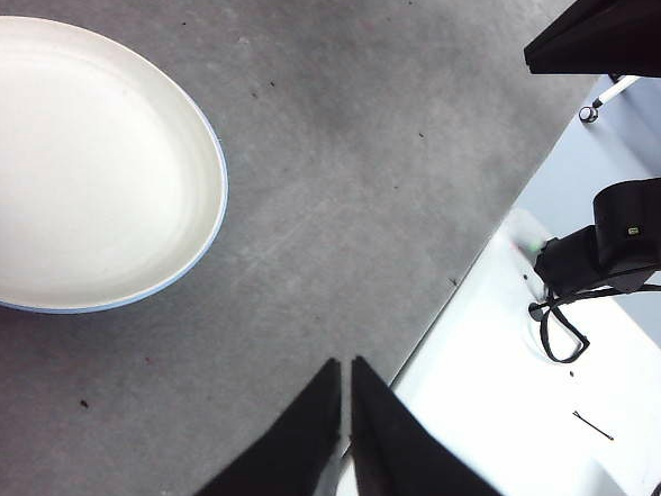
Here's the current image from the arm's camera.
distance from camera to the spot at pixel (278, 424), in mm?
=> 89 mm.
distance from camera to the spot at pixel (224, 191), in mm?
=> 323 mm.
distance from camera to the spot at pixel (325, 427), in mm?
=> 88 mm.
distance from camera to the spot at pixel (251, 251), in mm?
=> 393 mm.
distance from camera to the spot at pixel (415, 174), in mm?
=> 507 mm.
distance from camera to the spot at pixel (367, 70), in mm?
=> 528 mm.
